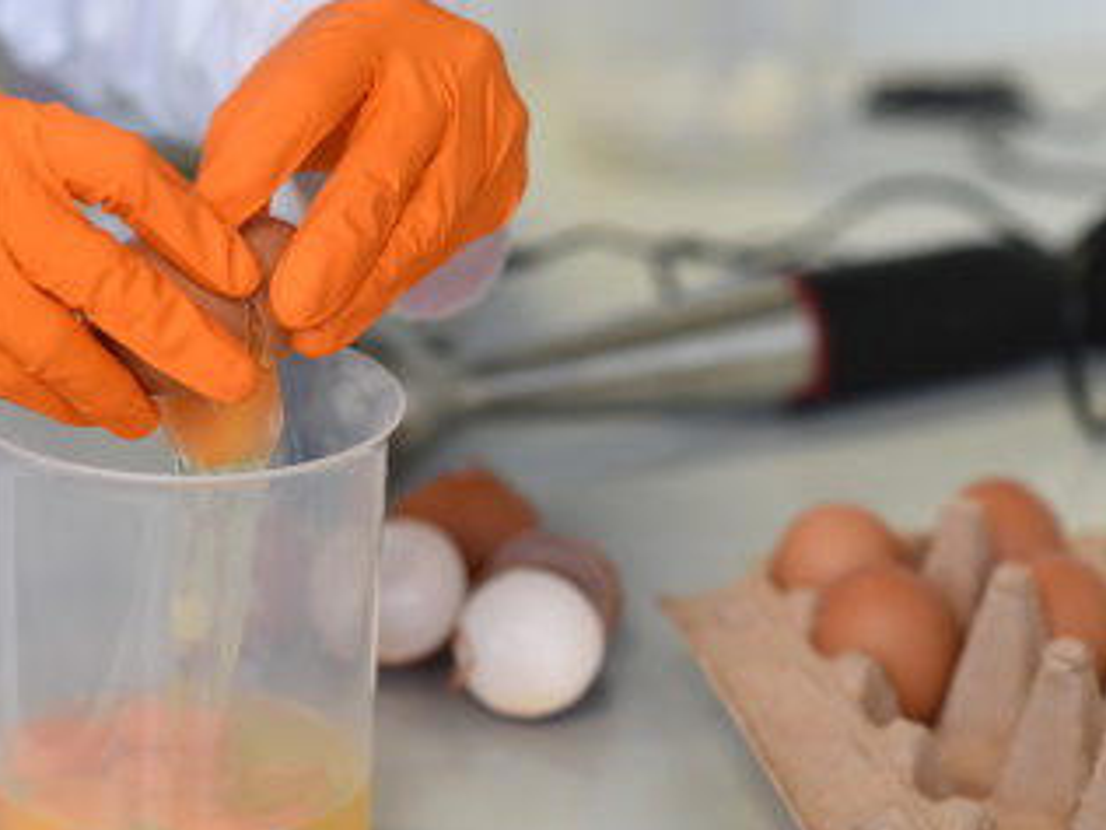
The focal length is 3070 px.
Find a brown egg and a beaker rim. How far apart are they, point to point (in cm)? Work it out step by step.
Brown egg: at (215, 302), depth ≈ 76.9 cm
Beaker rim: at (183, 478), depth ≈ 74.3 cm
Difference in the image plane ≈ 4.4 cm
Depth difference = 76.9 - 74.3 = 2.6 cm
Straight-line distance = sqrt(difference in the image plane^2 + depth difference^2) = sqrt(4.4^2 + 2.6^2) = 5.1 cm
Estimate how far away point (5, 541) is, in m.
0.779
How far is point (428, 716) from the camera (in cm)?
91.9
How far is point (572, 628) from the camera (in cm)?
89.8
